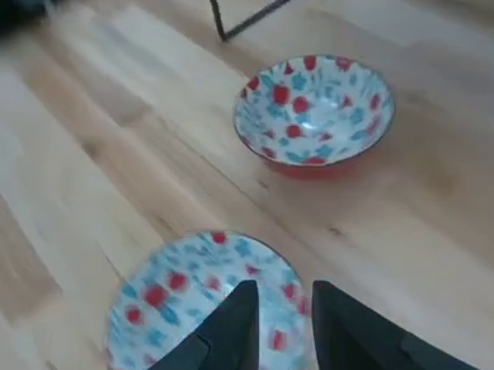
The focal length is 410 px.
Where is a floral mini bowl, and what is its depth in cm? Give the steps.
Position in the image: (313, 102)
Edge pixels: (270, 67), (358, 155)
Size in the image = sqrt((358 - 270)**2 + (155 - 67)**2) = 124 px
Physical size ~ 10.5 cm
Depth = focal length * physical size / size in the image = 410 * 10.5 / 124 = 34.7 cm
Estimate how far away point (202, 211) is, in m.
0.349
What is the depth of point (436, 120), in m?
0.361
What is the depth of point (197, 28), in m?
0.488
